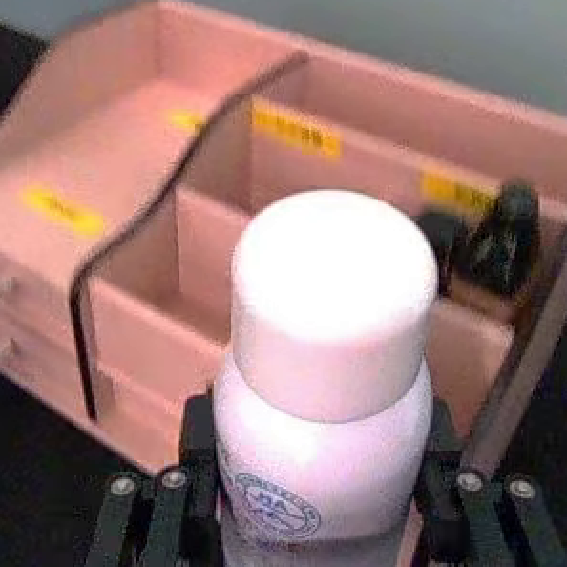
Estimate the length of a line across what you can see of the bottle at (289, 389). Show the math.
True span ≈ 3.8 cm
Opposite edges: (214, 386), (430, 395)
Apparent span = sqrt((430 - 214)^2 + (395 - 386)^2) = 216 px
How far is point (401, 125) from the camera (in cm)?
39.0
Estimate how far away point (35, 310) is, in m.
0.35
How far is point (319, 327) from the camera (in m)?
0.11
